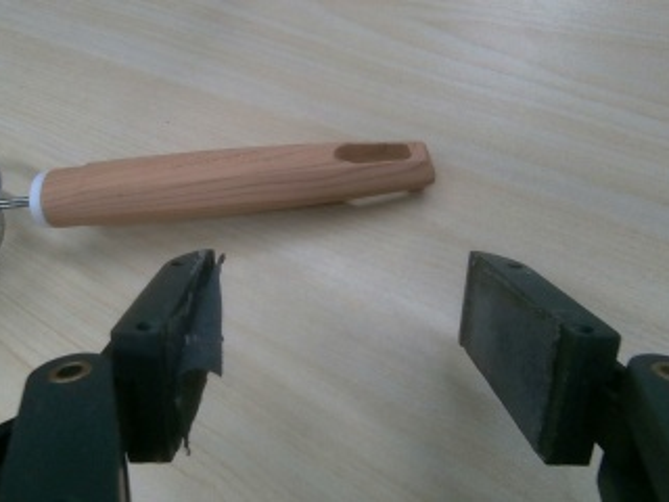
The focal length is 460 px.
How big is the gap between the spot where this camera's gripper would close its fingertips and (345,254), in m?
0.033

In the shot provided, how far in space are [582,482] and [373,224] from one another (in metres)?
0.085

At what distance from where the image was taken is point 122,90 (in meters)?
0.185

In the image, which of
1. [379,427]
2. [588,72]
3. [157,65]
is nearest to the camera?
[379,427]

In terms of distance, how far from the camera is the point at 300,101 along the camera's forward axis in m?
0.171

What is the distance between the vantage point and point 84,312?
0.143 m

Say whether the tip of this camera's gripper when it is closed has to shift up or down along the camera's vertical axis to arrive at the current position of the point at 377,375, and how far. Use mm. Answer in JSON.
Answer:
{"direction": "down", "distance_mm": 28}

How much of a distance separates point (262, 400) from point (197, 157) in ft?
0.262

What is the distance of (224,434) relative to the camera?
125 millimetres

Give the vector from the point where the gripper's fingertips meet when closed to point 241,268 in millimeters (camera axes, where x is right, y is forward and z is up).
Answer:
(-30, 32, 1)

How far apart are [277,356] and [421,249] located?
0.179ft

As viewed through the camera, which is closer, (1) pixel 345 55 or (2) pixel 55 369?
(2) pixel 55 369

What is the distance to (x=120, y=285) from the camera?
146 millimetres

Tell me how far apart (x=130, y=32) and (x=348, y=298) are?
16.3 centimetres

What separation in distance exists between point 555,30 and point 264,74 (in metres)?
0.110

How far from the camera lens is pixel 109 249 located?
0.153m

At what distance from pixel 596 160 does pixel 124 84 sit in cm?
18.1

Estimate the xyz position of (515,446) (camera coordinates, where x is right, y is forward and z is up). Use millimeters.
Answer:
(45, 117, -49)

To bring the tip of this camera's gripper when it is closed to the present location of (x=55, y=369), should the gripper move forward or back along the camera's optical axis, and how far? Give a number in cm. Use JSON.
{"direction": "back", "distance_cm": 5.2}

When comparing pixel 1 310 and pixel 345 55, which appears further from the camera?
pixel 345 55

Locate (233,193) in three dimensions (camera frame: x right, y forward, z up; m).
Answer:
(-0.033, 0.145, 0.019)

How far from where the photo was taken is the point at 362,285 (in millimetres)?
140

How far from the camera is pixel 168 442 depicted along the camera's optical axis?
0.224 feet

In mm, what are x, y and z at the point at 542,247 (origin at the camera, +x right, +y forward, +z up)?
(61, 138, 1)

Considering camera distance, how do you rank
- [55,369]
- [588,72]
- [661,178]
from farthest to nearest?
[588,72], [661,178], [55,369]

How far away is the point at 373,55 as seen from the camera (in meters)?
0.177

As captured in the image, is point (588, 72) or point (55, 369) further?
point (588, 72)
